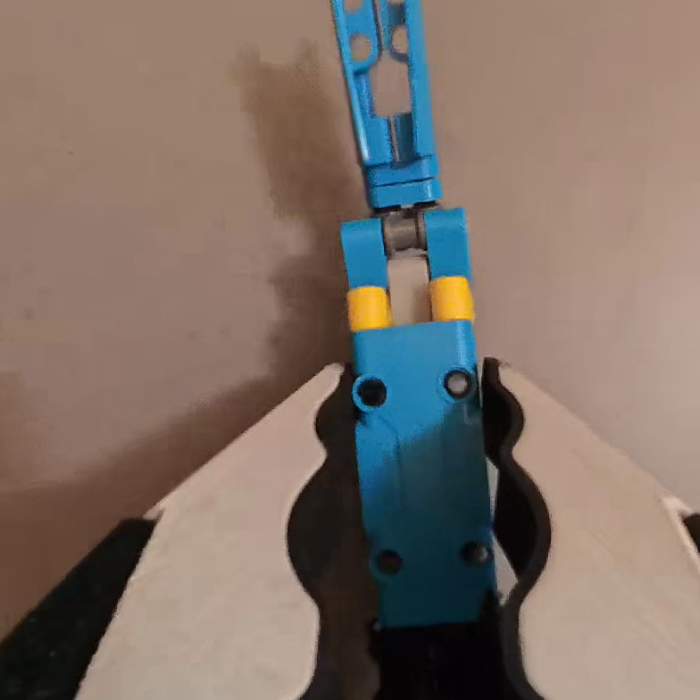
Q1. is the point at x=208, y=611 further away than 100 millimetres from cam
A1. No.

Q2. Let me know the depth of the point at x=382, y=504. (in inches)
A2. I'd say 5.1 inches.

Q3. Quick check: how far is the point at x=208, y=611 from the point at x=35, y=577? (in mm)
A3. Straight line: 116 millimetres.

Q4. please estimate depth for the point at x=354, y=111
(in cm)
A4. That's 14.2 centimetres.

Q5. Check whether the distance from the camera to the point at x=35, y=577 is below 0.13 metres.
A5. No.

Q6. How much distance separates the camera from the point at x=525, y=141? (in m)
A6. The point at x=525, y=141 sits about 0.177 metres away.

